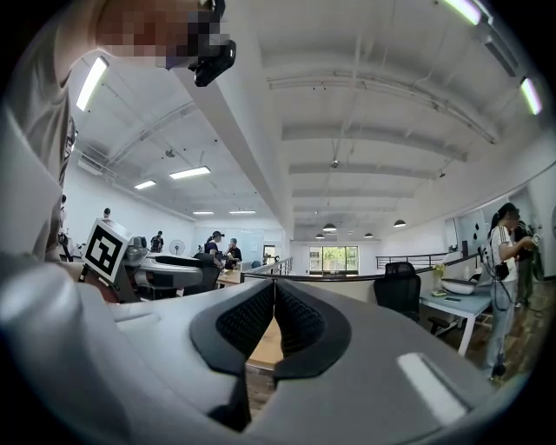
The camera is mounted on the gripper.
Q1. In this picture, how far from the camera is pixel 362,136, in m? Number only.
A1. 2.220

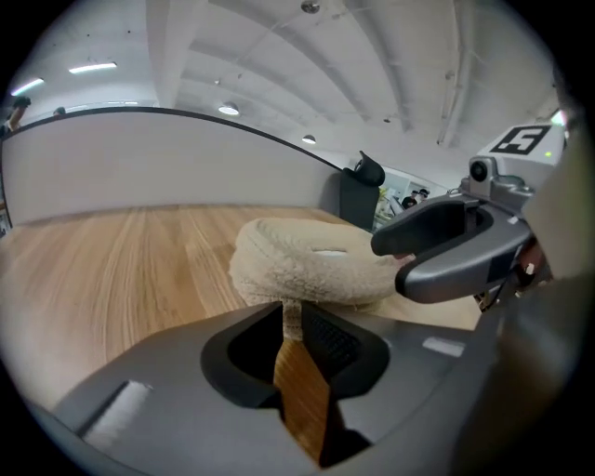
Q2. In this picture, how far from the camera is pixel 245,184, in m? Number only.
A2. 0.454

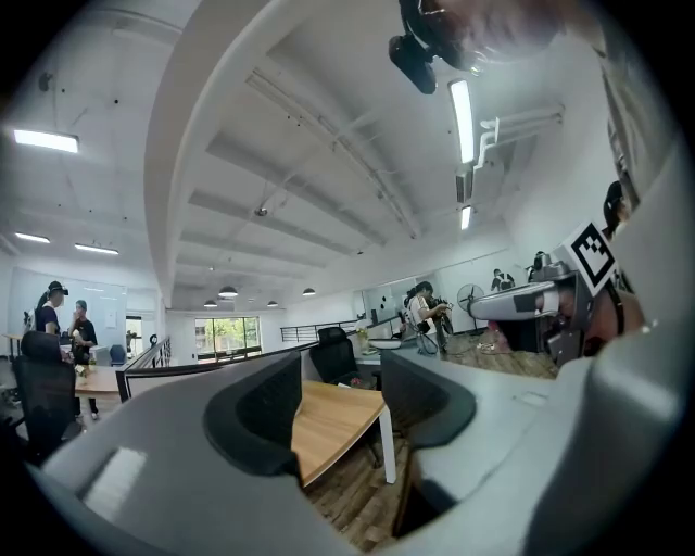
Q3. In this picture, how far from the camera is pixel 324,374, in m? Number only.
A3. 1.337

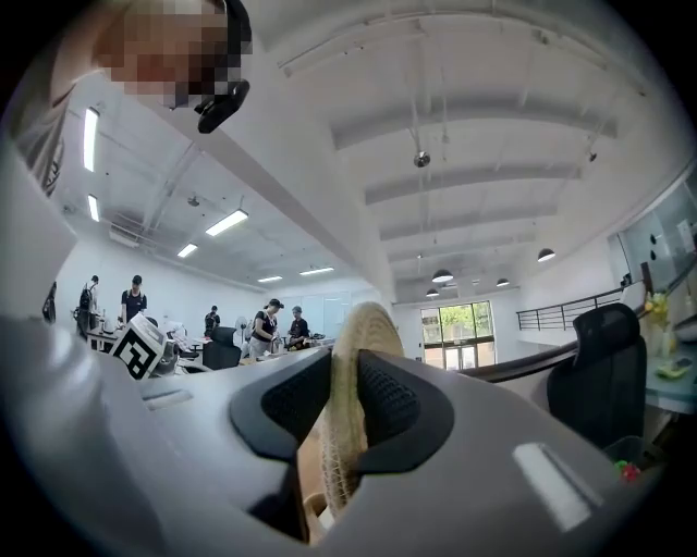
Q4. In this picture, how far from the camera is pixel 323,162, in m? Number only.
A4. 1.748

